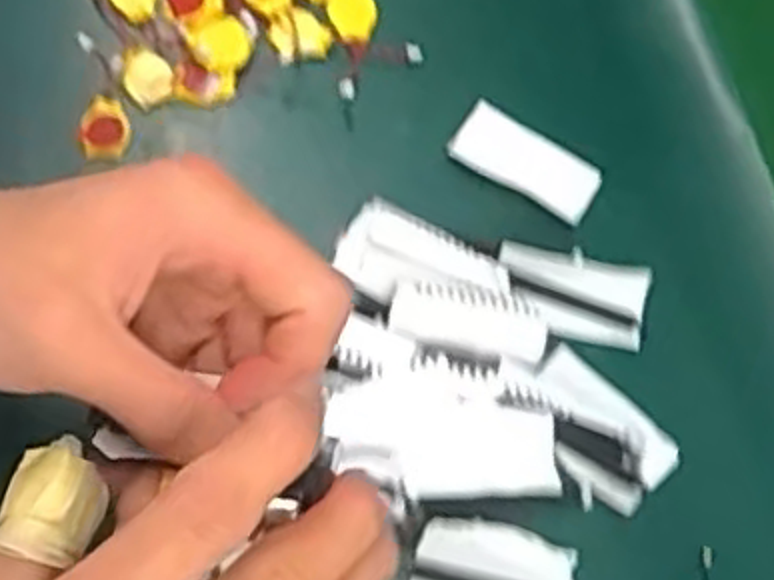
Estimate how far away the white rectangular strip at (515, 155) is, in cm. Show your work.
Opposite edges: (460, 124), (593, 203)
Real span: about 6.2 cm
Span in pixels = sqrt((593 - 460)^2 + (203 - 124)^2) = 155 px
Focal length: about 1130 px
Depth = focal length * real span / span in pixels = 1130 * 6.2 / 155 = 45.2 cm
